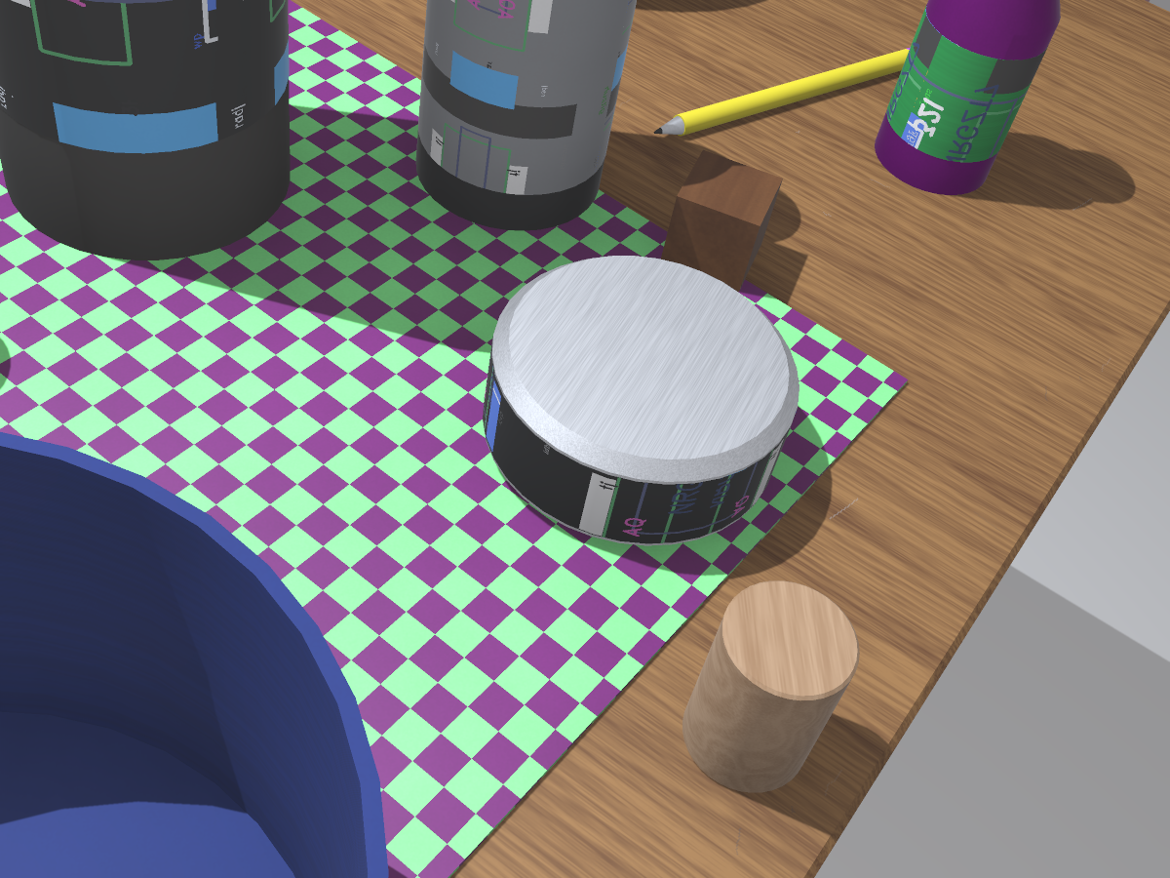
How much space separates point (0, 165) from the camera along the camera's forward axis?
424mm

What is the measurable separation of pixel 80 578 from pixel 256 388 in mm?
126

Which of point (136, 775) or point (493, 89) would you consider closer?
point (136, 775)

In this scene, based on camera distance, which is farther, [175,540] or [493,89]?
[493,89]

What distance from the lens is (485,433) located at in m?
0.38

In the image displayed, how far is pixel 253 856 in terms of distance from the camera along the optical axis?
0.29m

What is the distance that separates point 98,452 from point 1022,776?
45.46 inches

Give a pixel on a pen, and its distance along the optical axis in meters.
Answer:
[783,94], 0.509 meters

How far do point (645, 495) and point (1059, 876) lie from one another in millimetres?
1075

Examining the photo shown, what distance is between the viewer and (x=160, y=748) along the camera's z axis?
0.30 metres

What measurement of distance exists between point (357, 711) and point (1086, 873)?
3.983ft

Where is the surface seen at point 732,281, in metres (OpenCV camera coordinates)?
(0.048, -0.051, 0.436)

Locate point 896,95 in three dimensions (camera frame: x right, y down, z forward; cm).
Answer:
(11.3, -12.5, 48.7)

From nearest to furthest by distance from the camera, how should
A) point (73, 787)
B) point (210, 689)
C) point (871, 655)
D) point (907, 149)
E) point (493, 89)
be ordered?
point (210, 689)
point (73, 787)
point (871, 655)
point (493, 89)
point (907, 149)

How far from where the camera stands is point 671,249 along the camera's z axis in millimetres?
436

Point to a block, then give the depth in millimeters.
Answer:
(721,218), 421 millimeters

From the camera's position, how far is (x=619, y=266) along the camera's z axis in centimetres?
38.4

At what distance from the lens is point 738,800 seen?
12.56 inches

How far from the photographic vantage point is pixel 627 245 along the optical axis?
0.45 metres
